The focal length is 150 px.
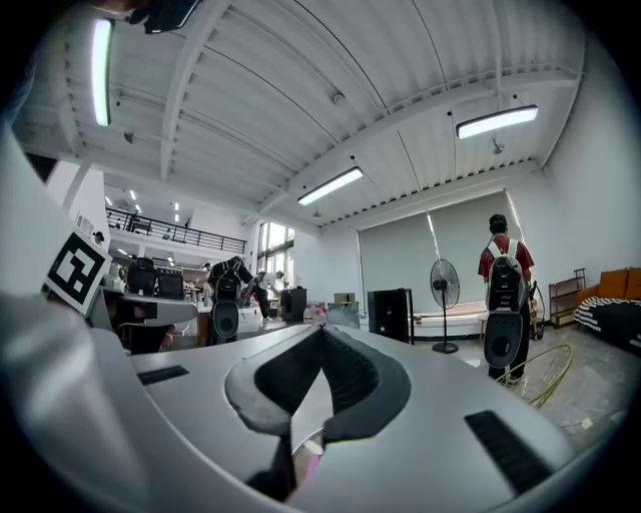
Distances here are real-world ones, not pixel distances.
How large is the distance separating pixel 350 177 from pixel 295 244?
3700 millimetres

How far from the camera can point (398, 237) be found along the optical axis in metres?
3.20

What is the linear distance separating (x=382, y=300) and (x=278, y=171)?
7.949ft

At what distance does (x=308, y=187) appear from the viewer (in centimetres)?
267.8

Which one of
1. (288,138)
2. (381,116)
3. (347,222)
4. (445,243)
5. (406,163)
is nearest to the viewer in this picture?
(381,116)

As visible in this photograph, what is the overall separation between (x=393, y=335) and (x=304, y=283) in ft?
10.80

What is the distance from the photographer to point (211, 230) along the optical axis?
7085 mm

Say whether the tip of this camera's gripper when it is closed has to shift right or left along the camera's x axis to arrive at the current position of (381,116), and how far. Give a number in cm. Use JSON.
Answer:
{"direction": "right", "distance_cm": 66.9}

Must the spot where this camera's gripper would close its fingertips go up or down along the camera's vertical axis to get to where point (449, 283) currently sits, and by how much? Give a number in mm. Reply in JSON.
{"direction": "down", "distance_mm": 454}

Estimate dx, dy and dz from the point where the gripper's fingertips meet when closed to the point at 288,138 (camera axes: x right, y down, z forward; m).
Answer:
(-0.433, -1.474, 1.544)

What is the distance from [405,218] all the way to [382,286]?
161.1 cm

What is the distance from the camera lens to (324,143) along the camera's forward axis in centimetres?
176.2

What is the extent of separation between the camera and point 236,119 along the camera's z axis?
1.27 metres

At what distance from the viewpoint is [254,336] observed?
2.48 metres

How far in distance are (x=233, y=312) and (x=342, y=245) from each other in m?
2.99

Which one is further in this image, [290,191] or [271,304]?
[271,304]

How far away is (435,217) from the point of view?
2713mm

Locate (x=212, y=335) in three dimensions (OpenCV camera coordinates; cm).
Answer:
(-145.2, 111.4, 157.5)

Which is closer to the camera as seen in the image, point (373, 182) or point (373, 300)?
point (373, 300)

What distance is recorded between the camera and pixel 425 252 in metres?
2.78

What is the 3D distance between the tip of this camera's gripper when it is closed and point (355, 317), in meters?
3.34

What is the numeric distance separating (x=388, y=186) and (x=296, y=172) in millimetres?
1714

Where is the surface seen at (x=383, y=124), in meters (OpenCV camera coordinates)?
(0.664, -1.403, 1.340)

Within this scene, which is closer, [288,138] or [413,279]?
[288,138]

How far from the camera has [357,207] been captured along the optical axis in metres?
3.43

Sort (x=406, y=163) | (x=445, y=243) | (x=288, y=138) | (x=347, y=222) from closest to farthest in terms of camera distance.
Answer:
(x=288, y=138) → (x=406, y=163) → (x=445, y=243) → (x=347, y=222)

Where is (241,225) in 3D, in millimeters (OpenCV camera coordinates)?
(-4907, -1469, 8404)
